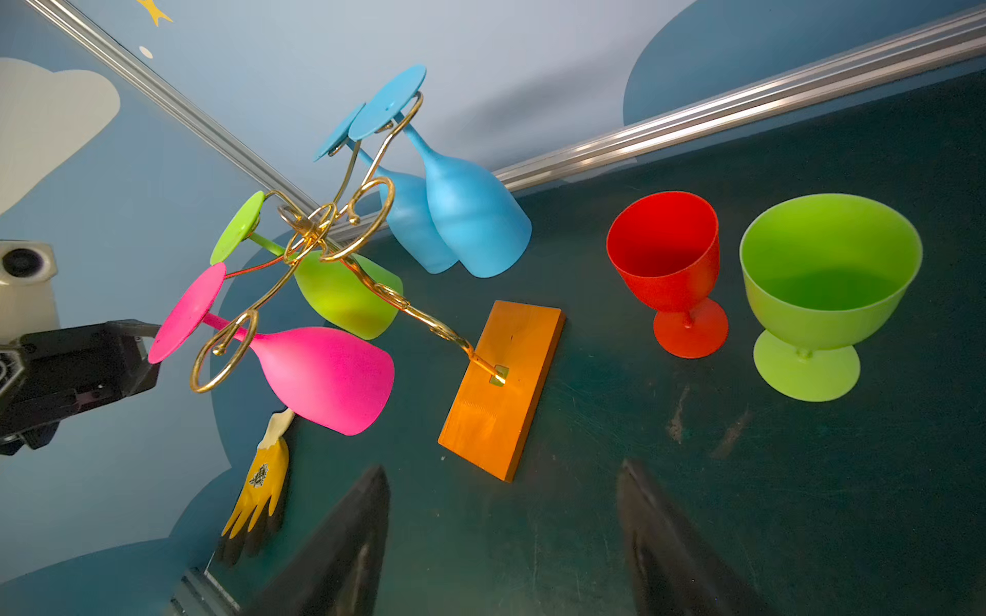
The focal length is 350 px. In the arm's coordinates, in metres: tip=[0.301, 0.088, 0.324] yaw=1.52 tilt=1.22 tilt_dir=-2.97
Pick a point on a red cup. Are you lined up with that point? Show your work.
Red cup: pixel (662, 238)
Where the gripper would land if lowered straight down: (681, 562)
Error right in the picture ≈ 0.073 m (measured in the arm's xy plane; from this camera angle, the point appears left of the landing spot)
Error up in the picture ≈ 0.226 m
Picture right, in the arm's axes = (cos(yaw), sin(yaw)) = (cos(1.52), sin(1.52)) = (0.051, 0.999)
Picture up, in the arm's axes = (-sin(yaw), cos(yaw)) = (-0.999, 0.051)
Move = error right × picture right + error up × picture up = 0.073 × (0.051, 0.999) + 0.226 × (-0.999, 0.051) = (-0.222, 0.084) m
Target = tip + move = (0.301, 0.088) + (-0.222, 0.084) = (0.079, 0.172) m
Length of the move = √((-0.222)² + 0.084²) = 0.237 m
Lined up (within 0.02 m)? 0.237 ≥ 0.02, so no
